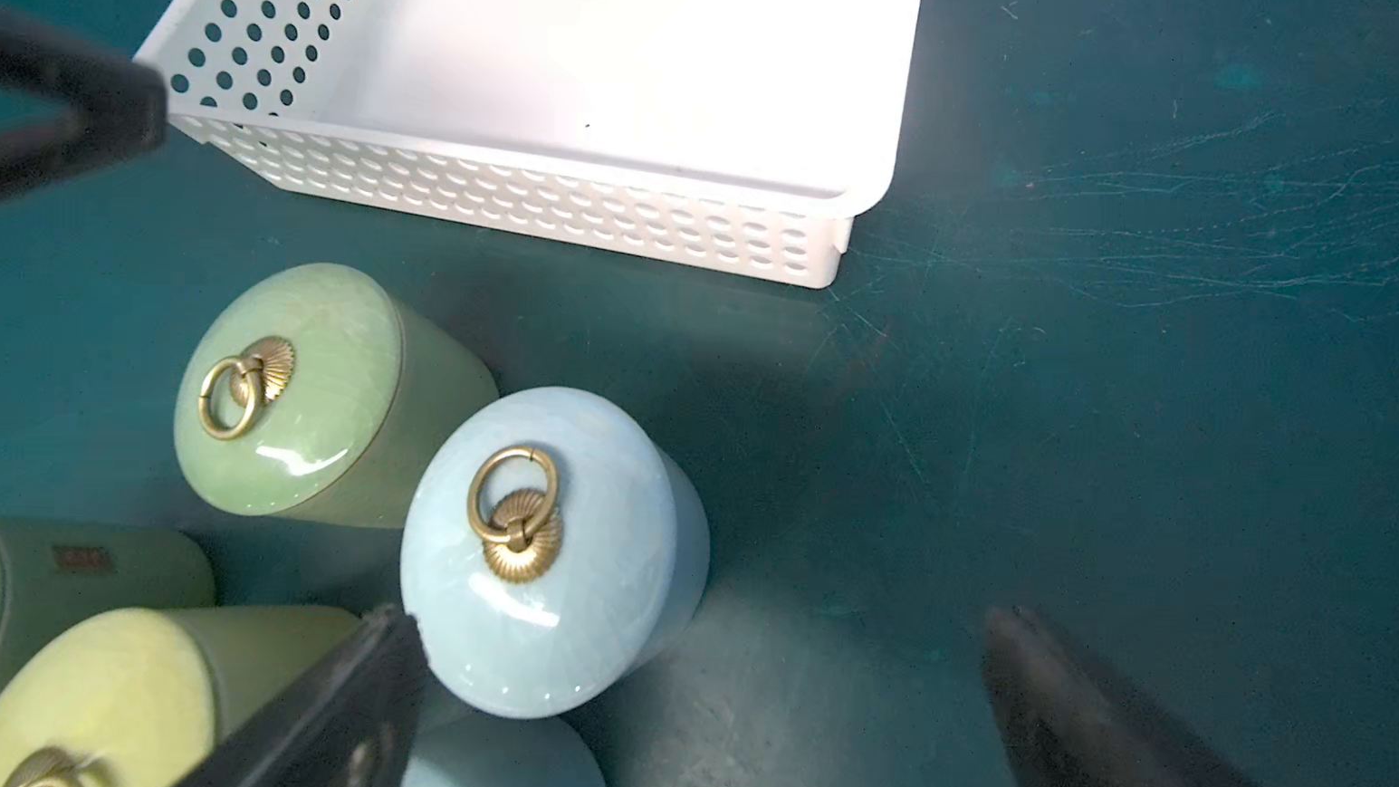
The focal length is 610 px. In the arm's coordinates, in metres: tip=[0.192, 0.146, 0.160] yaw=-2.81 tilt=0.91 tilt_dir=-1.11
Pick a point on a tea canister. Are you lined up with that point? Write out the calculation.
Tea canister: at (326, 391)
Where the gripper would land, going straight down: (756, 637)
Error right in the image ≈ -0.134 m
Error up in the image ≈ 0.067 m
Image right, in the arm's axes = (cos(yaw), sin(yaw)) = (cos(-2.81), sin(-2.81)) = (-0.946, -0.326)
Image up, in the arm's axes = (-sin(yaw), cos(yaw)) = (0.326, -0.946)
Move = error right * image right + error up * image up = -0.134 * (-0.946, -0.326) + 0.067 * (0.326, -0.946) = (0.149, -0.020) m
Target = tip + move = (0.192, 0.146) + (0.149, -0.020) = (0.341, 0.126) m
Distance to move = sqrt(0.149^2 + (-0.020)^2) = 0.150 m
Lined up (within 0.02 m)? 0.150 >= 0.02, so no
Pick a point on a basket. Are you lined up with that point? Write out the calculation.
Basket: at (670, 119)
Where the gripper would land, going straight down: (756, 637)
Error right in the image ≈ -0.038 m
Error up in the image ≈ 0.233 m
Image right, in the arm's axes = (cos(yaw), sin(yaw)) = (cos(-2.81), sin(-2.81)) = (-0.946, -0.326)
Image up, in the arm's axes = (-sin(yaw), cos(yaw)) = (0.326, -0.946)
Move = error right * image right + error up * image up = -0.038 * (-0.946, -0.326) + 0.233 * (0.326, -0.946) = (0.112, -0.208) m
Target = tip + move = (0.192, 0.146) + (0.112, -0.208) = (0.304, -0.062) m
Distance to move = sqrt(0.112^2 + (-0.208)^2) = 0.236 m
Lined up (within 0.02 m)? 0.236 >= 0.02, so no
